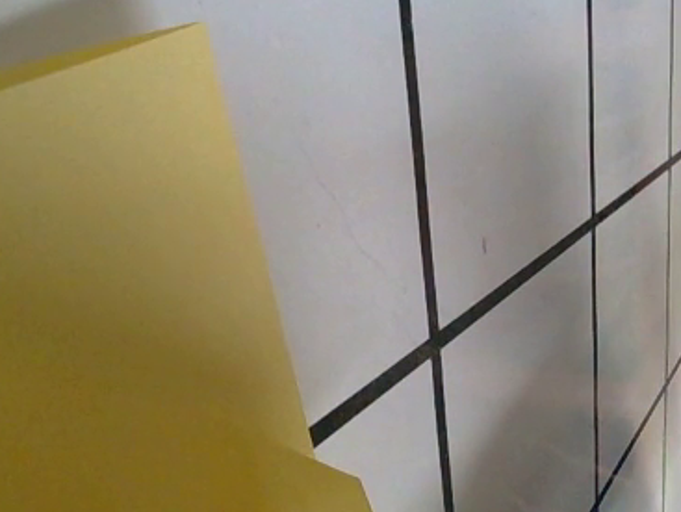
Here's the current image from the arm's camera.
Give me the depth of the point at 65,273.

about 7.4 centimetres

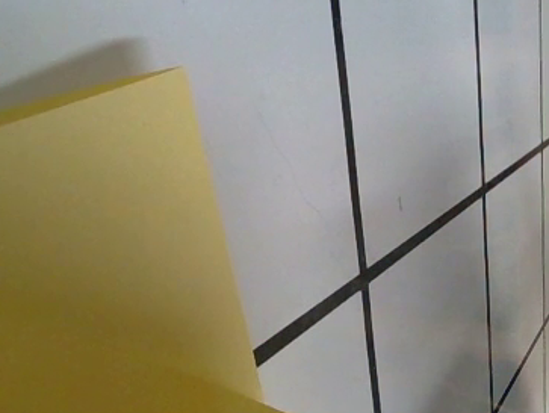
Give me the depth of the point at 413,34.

about 17.1 centimetres

